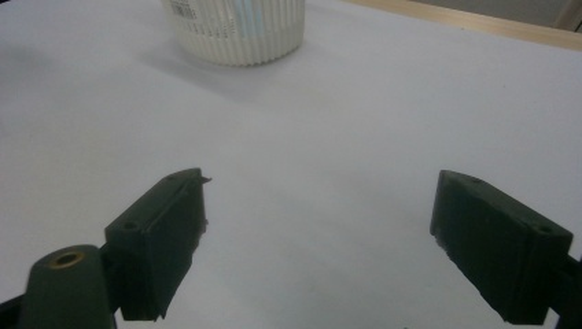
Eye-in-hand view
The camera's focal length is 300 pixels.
The image puts the basket at (236, 32) at a depth of 27.0 cm.
Seen from the camera, pixel (19, 78) lies at a depth of 30.8 cm.
The distance from the camera to pixel (302, 303) is 15.3 cm.
The segment joining the basket at (236, 32) and pixel (148, 73) has a length of 10.5 cm.
